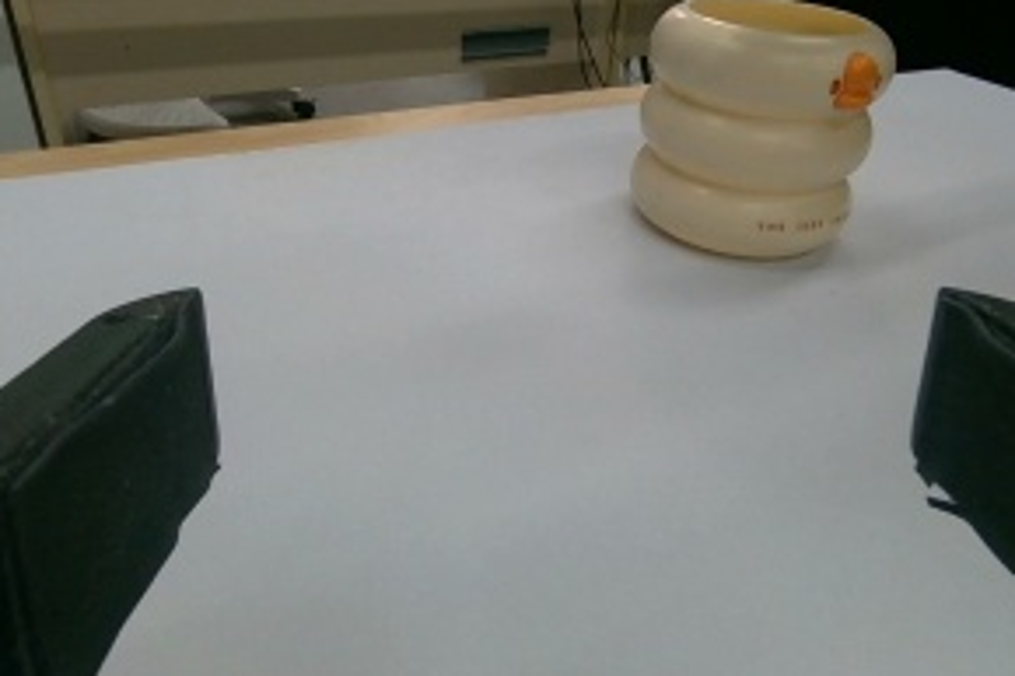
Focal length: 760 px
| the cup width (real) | 9.7cm. |
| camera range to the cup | 31.2cm. |
